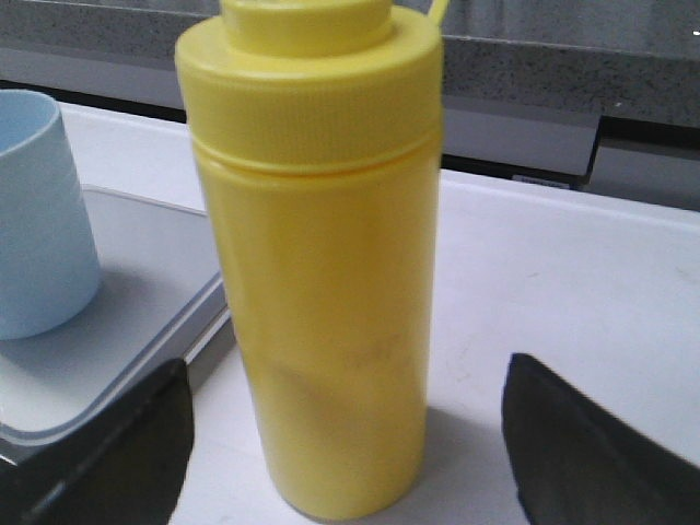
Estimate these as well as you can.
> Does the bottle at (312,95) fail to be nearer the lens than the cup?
no
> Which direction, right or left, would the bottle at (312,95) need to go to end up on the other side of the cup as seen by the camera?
left
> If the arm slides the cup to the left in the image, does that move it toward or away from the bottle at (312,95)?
away from
